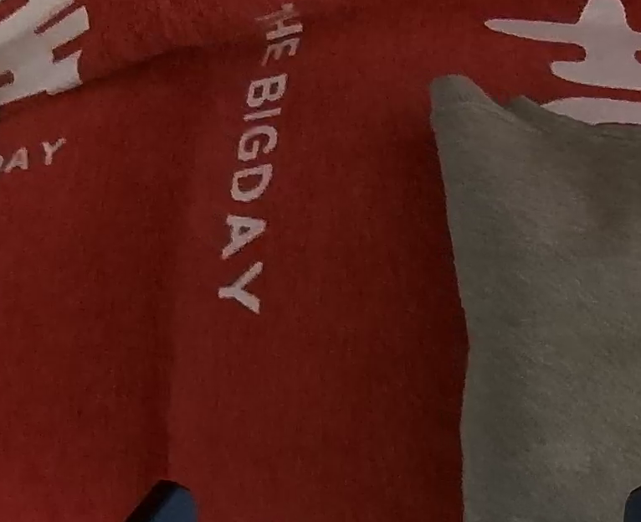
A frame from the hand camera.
**Question:** Is pixel x=84, y=322 further away from the camera than the point at x=639, y=343? Return a boolean.
**Answer:** True

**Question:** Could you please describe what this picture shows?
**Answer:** A piece of grey cloth lies at the right on red fabric printed with pale lettering and shapes, and dark gripper tips are visible at the bottom edge.

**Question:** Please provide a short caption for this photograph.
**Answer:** Grey cloth on printed red fabric

**Question:** please estimate depth for pixel x=26, y=32
[cm]
**Answer:** 39.8 cm from the camera.

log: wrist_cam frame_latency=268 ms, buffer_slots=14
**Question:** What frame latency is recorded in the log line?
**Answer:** 268 ms

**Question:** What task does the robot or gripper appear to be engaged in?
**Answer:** Apparently handling cloth

**Question:** From the camera, how far is pixel x=129, y=84, in cm?
**Answer:** It's 43.2 cm away.

**Question:** Given 80 cm, is the red blanket at x=321, y=235 nearer the camera than that? Return a boolean.
**Answer:** True

